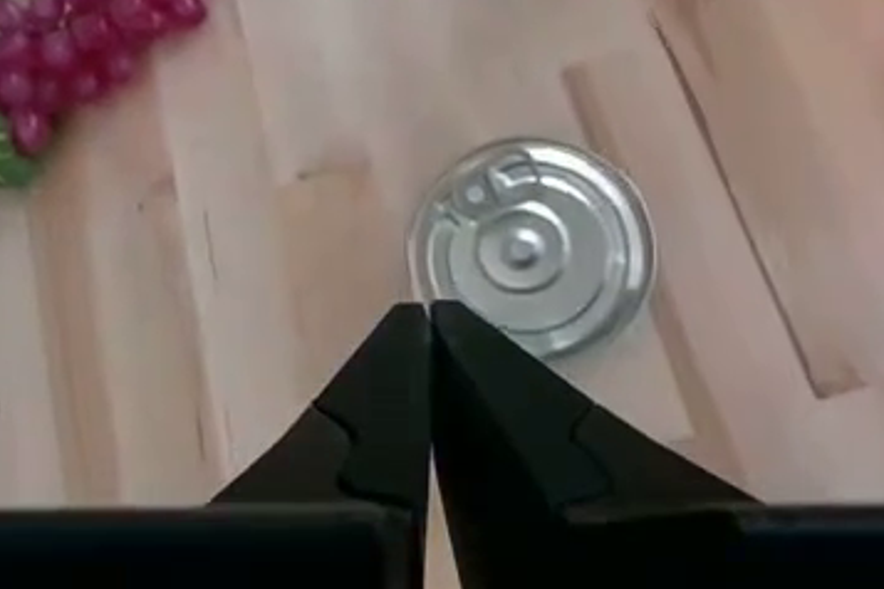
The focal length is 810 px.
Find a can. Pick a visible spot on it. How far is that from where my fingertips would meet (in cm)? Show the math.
Where the fingertips would meet: pixel (442, 350), depth ≈ 10.9 cm
Can: pixel (531, 236), depth ≈ 32.6 cm
Ahead = object depth - fingertip depth = 32.6 - 10.9 = 21.7 cm
Right of the fingertips ≈ 5.7 cm
Down from the fingertips ≈ -0.9 cm
Distance = sqrt(ahead^2 + right^2 + down^2) = sqrt(21.7^2 + 5.7^2 + (-0.9)^2) = 22.5 cm
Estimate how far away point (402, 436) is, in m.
0.070
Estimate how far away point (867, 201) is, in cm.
30.3
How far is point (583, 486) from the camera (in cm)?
6.2
